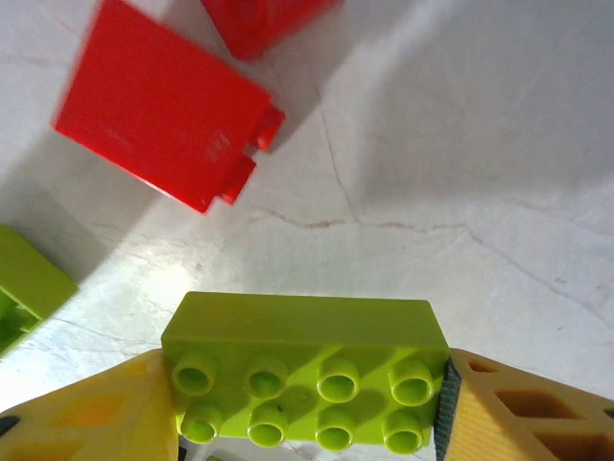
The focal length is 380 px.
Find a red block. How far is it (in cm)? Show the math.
Pixel: (152, 103)
Opposite edges: (129, 171), (199, 49)
Span in the image = sqrt((199 - 129)**2 + (171 - 49)**2) = 141 px
Actual span ~ 3.1 cm
Distance = focal length * actual span / span in the image = 380 * 3.1 / 141 = 8.4 cm
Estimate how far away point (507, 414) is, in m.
0.06
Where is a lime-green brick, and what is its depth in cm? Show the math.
Pixel: (338, 374)
Opposite edges: (168, 367), (441, 378)
Span in the image = sqrt((441 - 168)**2 + (378 - 367)**2) = 273 px
Actual span ~ 5.8 cm
Distance = focal length * actual span / span in the image = 380 * 5.8 / 273 = 8.1 cm
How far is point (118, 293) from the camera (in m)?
0.13
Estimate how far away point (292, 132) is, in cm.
11.3
